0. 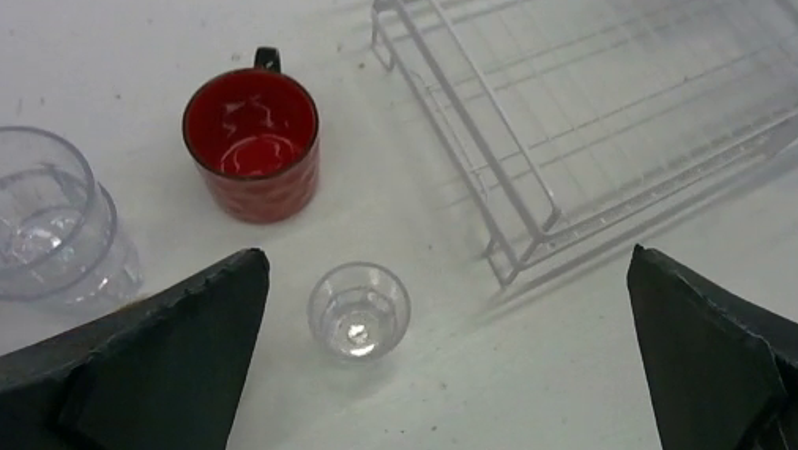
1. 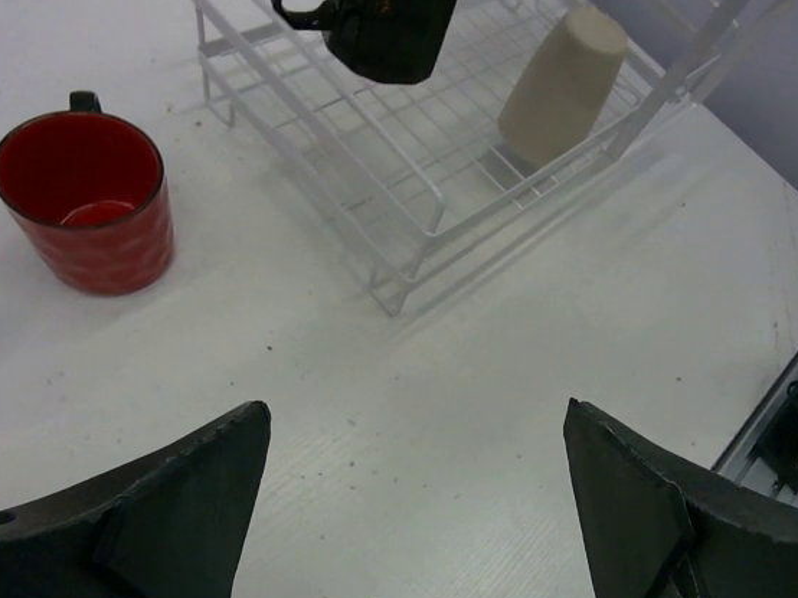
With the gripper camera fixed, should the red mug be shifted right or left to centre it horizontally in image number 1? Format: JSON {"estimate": "right"}
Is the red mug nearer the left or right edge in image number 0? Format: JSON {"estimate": "left"}
